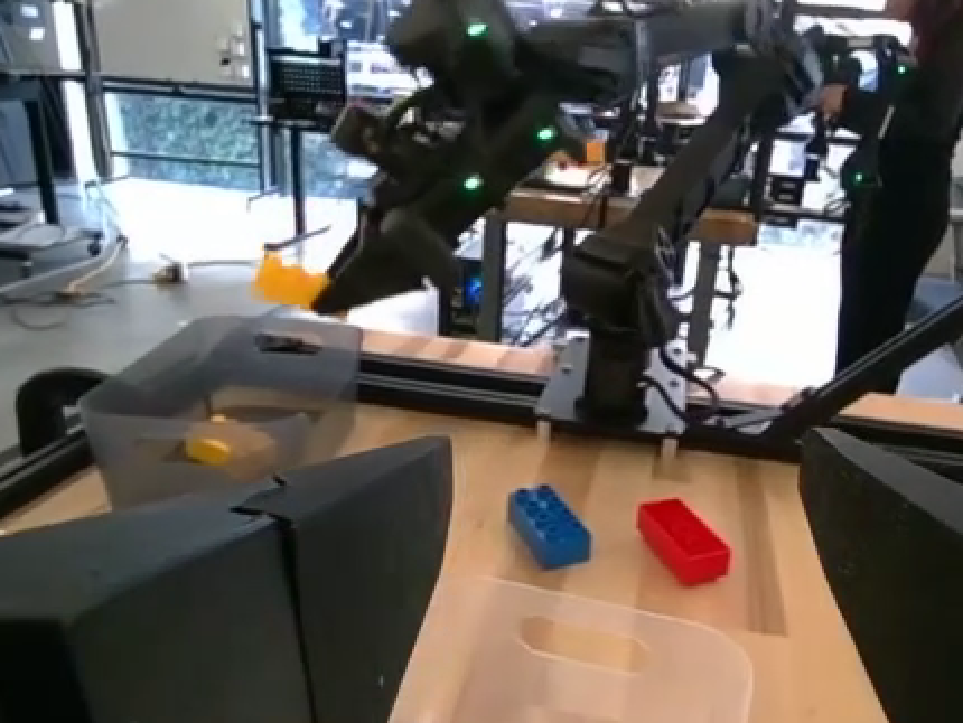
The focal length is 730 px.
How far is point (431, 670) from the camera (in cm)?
37.2
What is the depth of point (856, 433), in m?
0.64
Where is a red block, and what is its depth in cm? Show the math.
Location: (681, 540)
Opposite edges: (644, 504), (717, 577)
Span in the image = √((717 - 644)² + (577 - 504)²) = 103 px
Actual span ≈ 7.0 cm
Distance = focal length · actual span / span in the image = 730 · 7.0 / 103 = 49.6 cm
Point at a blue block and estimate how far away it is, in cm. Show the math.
Location: (554, 533)
Opposite edges: (526, 542), (570, 511)
Span in the image = √((570 - 526)² + (542 - 511)²) = 54 px
Actual span ≈ 3.5 cm
Distance = focal length · actual span / span in the image = 730 · 3.5 / 54 = 47.3 cm
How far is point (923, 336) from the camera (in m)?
0.57
